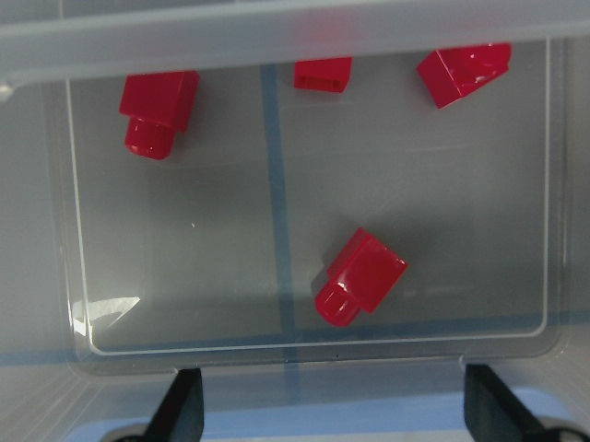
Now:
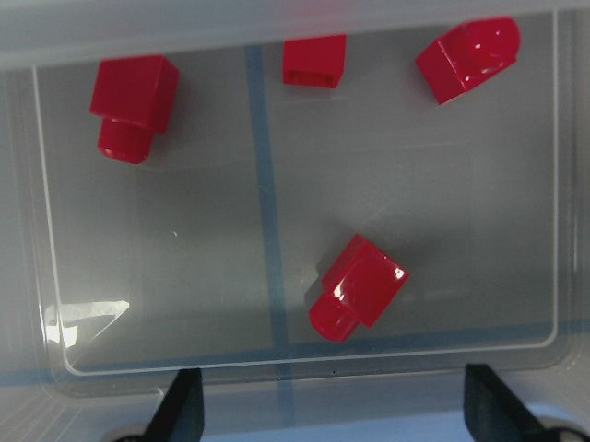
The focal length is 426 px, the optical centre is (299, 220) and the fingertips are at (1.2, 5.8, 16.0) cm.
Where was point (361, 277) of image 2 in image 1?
[363, 267]
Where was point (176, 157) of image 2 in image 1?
[195, 154]
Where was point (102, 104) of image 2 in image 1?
[130, 105]
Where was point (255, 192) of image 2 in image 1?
[267, 188]
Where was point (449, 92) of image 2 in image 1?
[447, 97]
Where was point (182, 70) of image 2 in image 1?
[203, 76]
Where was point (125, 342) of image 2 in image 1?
[144, 326]
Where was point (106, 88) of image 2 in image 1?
[134, 92]
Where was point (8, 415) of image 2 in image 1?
[37, 391]
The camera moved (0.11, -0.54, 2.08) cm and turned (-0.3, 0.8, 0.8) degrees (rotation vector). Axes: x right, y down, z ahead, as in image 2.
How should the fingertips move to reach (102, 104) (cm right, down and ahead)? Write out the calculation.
In image 1: (130, 105)
Lens distortion: small
Without the rotation = (130, 105) rotated by (0.3, -0.8, -0.8) degrees = (121, 104)
Parallax in x = 121 - 102 = 19 px
Pixels from centre = 121 - 299 = -178 px
Depth = (focal length * move right - pixels from centre * move ahead) / parallax = (426 * 0.11 - (-178) * 2.08) / 19 = (46.86 - (-370.24)) / 19 = 417.1 / 19 = 22.0 cm
Right of the camera = (x - centre x) * depth / focal length = (102 - 299) * 22.0 / 426 = -10.2 cm
Down from the camera = (y - centre y) * depth / focal length = (104 - 220) * 22.0 / 426 = -6.0 cm
Offset = (right, down, depth) - fingertips = (-10.2, -6.0, 22.0) - (1.2, 5.8, 16.0) = (-11.4, -11.8, 6.0) cm
Between the fingers? no
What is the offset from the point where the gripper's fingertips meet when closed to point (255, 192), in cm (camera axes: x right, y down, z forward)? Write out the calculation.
In image 1: (267, 188)
Lens distortion: small
Without the rotation = (267, 188) rotated by (0.3, -0.8, -0.8) degrees = (261, 186)
Parallax in x = 261 - 255 = 6 px, too small to triangulate
Depth by eye ~ 25.6 cm
Right of the camera = (x - centre x) * depth / focal length = (255 - 299) * 25.6 / 426 = -2.6 cm
Down from the camera = (y - centre y) * depth / focal length = (192 - 220) * 25.6 / 426 = -1.7 cm
Offset = (right, down, depth) - fingertips = (-2.6, -1.7, 25.6) - (1.2, 5.8, 16.0) = (-3.8, -7.5, 9.6) cm
Between the fingers? no
